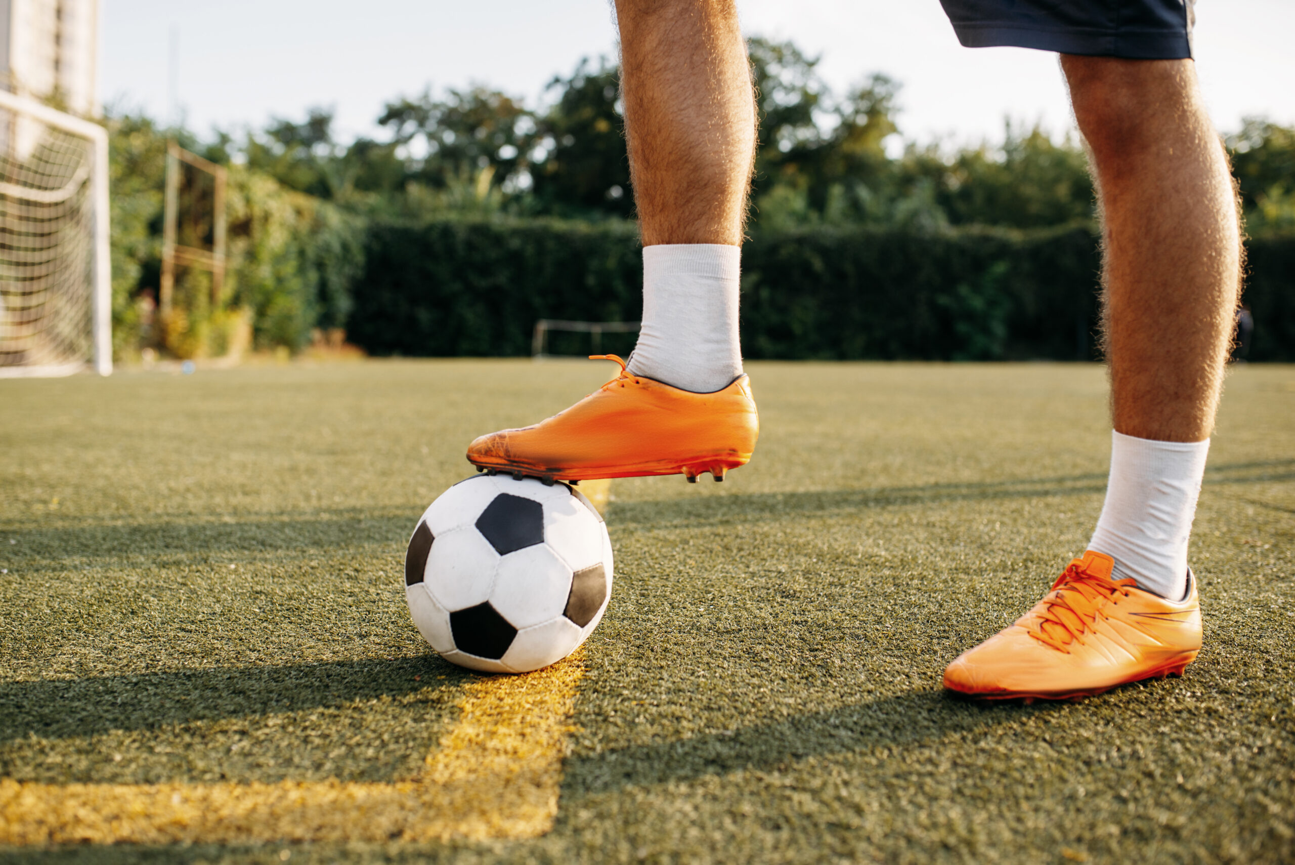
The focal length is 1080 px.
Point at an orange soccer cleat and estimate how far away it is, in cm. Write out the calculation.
Pixel: (631, 433)
Edges: (468, 453), (758, 420)
Size in the image = √((758 − 468)² + (453 − 420)²) = 292 px
Physical size ≈ 31.6 cm
Distance = focal length × physical size ÷ size in the image = 1080 × 31.6 ÷ 292 = 116.9 cm
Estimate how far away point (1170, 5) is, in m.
0.979
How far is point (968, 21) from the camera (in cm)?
104.3
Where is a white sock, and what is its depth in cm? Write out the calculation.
Pixel: (1150, 510)
Edges: (1144, 588), (1157, 442)
Size in the image = √((1157 − 1144)² + (588 − 442)²) = 147 px
Physical size ≈ 14.4 cm
Distance = focal length × physical size ÷ size in the image = 1080 × 14.4 ÷ 147 = 105.8 cm
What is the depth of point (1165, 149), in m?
1.004
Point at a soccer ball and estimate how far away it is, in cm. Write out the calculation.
Pixel: (507, 573)
Edges: (408, 601), (610, 544)
Size in the image = √((610 − 408)² + (601 − 544)²) = 210 px
Physical size ≈ 20.8 cm
Distance = focal length × physical size ÷ size in the image = 1080 × 20.8 ÷ 210 = 107.0 cm
